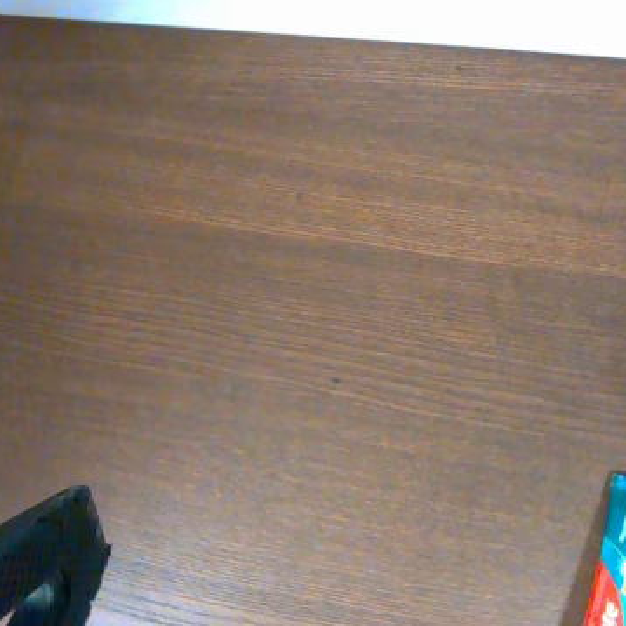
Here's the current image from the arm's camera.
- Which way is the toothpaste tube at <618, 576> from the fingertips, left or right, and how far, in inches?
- Right by 5.4 inches
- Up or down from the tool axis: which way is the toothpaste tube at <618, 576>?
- Down
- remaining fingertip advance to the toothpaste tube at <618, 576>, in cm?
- Roughly 15.4 centimeters
